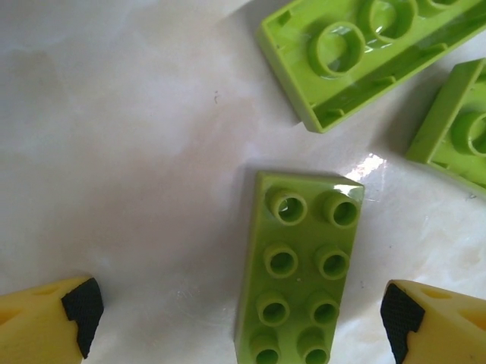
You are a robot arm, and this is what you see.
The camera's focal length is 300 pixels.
In the wrist camera view, aligning the jaws with the lime green lego at (301, 281) takes a move of 2 cm right and 0 cm up.
By my estimate, the lime green lego at (301, 281) is 9 cm from the camera.
